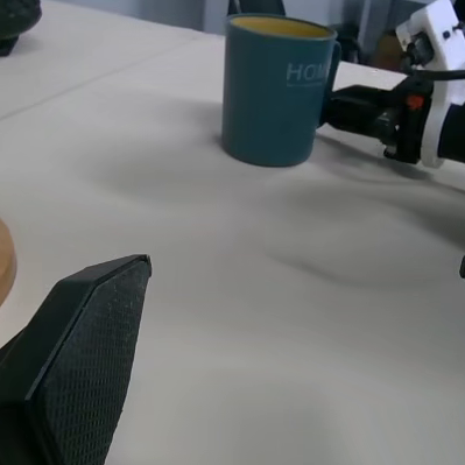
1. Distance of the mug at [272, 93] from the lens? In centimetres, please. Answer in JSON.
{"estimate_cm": 31.7}
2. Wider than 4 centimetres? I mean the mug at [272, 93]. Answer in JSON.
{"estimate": true}
